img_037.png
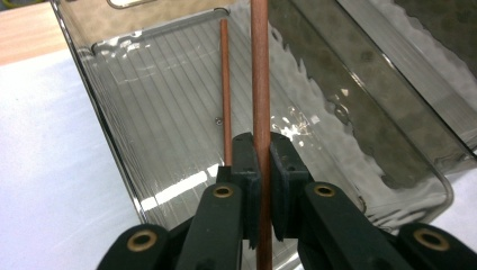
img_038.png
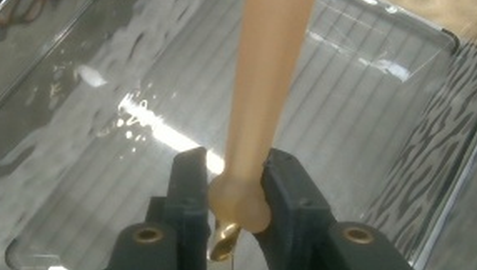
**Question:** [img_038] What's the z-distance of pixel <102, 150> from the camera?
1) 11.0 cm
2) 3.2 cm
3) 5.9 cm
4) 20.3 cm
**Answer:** 4

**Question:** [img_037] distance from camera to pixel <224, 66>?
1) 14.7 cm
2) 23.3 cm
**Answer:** 2

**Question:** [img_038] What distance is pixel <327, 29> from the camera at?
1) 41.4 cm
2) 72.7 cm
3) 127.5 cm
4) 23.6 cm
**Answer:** 4

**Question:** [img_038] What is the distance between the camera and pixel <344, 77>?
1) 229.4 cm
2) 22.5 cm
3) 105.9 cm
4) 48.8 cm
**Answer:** 2

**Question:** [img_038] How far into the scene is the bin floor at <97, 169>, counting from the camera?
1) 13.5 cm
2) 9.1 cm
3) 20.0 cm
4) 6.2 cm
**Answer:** 3

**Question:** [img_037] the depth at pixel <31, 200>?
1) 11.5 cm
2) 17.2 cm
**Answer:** 2

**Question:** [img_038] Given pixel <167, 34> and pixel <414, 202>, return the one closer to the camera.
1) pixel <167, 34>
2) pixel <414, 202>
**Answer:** 2

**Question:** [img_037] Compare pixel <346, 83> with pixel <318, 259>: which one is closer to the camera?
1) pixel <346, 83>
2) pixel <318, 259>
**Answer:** 2

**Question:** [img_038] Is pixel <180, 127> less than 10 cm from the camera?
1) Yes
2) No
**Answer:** 2

